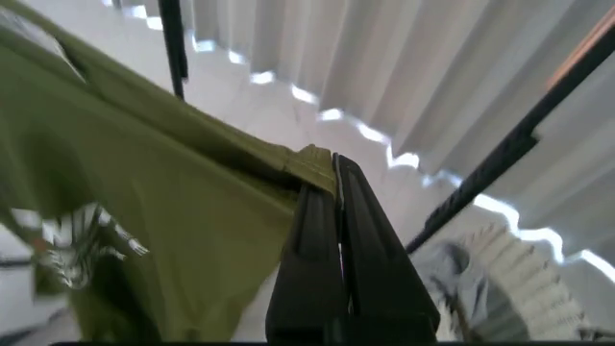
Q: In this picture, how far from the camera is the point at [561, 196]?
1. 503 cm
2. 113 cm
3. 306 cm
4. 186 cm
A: 2. 113 cm
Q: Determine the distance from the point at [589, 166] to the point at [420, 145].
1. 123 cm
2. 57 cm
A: 2. 57 cm
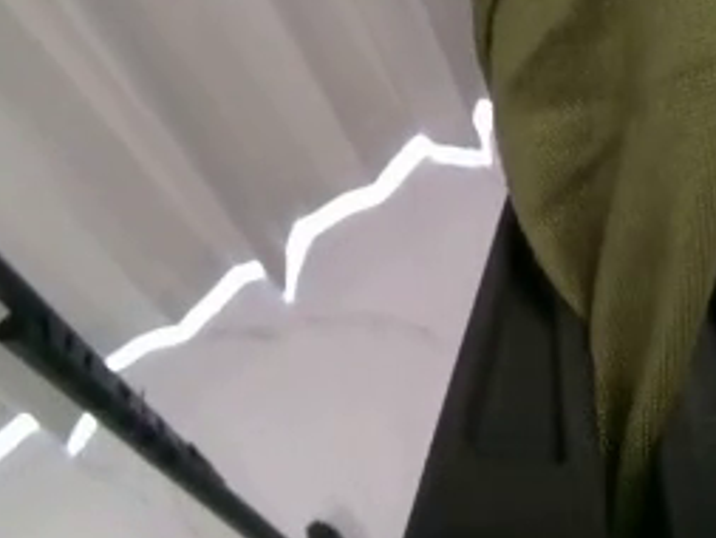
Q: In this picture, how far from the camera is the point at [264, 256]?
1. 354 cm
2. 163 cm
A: 2. 163 cm
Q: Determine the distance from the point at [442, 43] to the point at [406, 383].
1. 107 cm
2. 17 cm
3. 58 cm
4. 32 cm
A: 3. 58 cm
